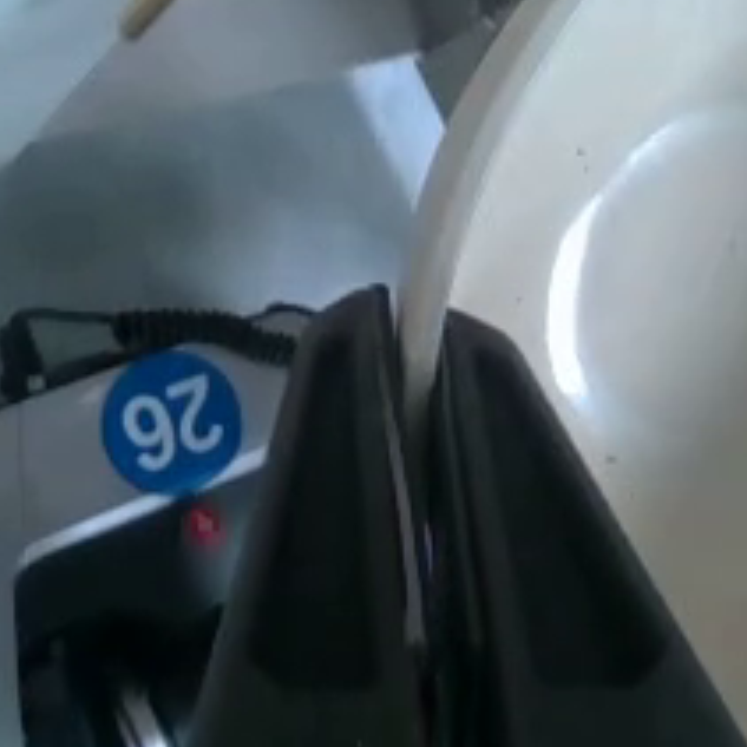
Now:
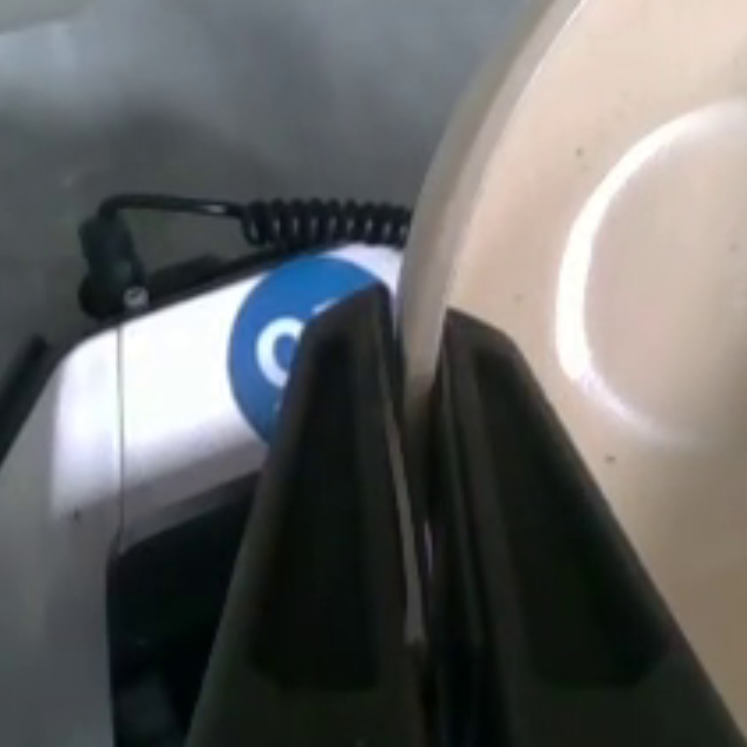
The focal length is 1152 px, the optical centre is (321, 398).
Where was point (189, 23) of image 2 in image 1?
[94, 170]
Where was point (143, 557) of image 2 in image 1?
[45, 573]
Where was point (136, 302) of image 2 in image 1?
[35, 386]
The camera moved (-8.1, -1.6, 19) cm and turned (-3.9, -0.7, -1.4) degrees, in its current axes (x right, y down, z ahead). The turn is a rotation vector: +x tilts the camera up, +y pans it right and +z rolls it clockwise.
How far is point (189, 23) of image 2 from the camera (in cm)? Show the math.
In image 1: (94, 170)
Lens distortion: small
Without the rotation = (94, 170) rotated by (3.9, 0.7, 1.4) degrees = (112, 82)
Parallax in x = 112 - 189 = -77 px
Pixels from centre = 112 - 321 = -209 px
Depth = (focal length * move right - pixels from centre * move ahead) / parallax = (1152 * (-8.1) - (-209) * 19) / (-77) = (-9331.2 - (-3971)) / (-77) = -5360.2 / (-77) = 69.6 cm
